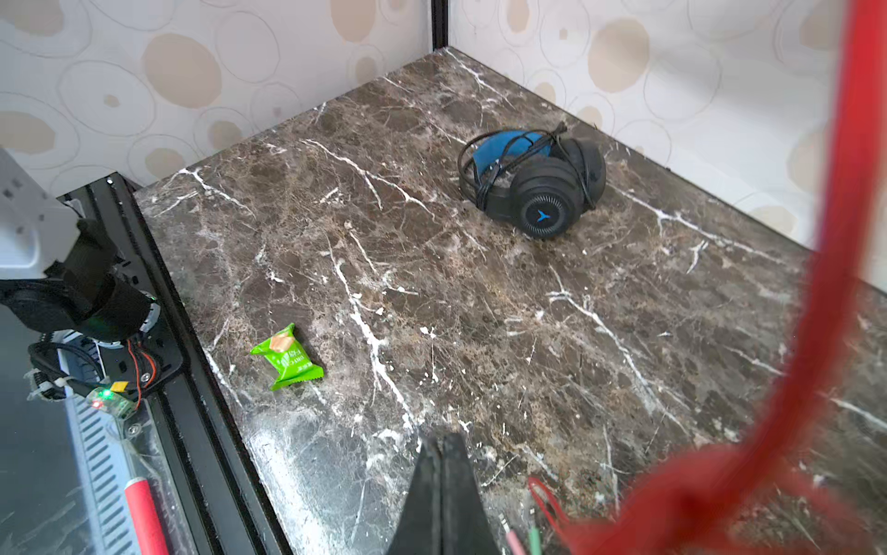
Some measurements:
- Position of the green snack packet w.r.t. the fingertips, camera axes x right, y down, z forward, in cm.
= (-17.6, 2.8, 24.8)
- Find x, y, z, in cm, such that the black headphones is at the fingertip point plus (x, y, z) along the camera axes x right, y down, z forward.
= (14.4, -15.3, 28.8)
